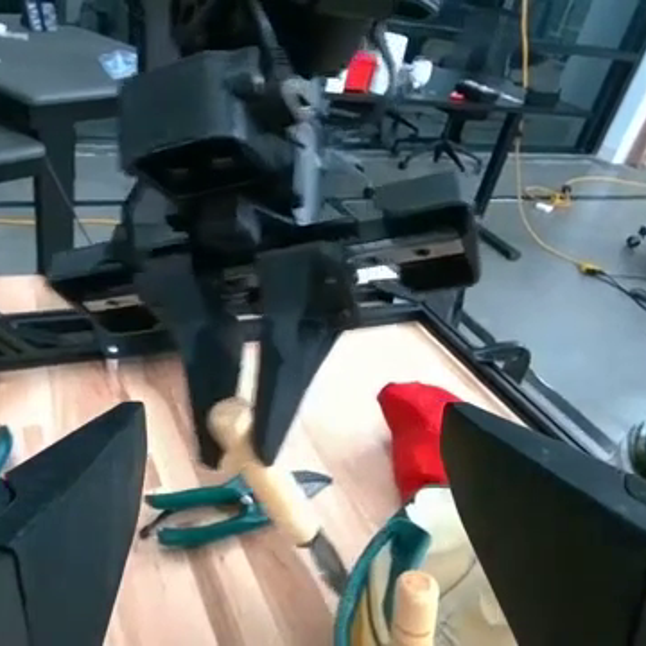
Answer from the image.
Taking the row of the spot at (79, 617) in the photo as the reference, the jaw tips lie above it.
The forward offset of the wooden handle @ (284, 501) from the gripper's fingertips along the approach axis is 0.10 m.
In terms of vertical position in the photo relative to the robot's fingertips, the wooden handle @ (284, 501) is further down.
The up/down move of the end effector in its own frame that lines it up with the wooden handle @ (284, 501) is 0.09 m down.
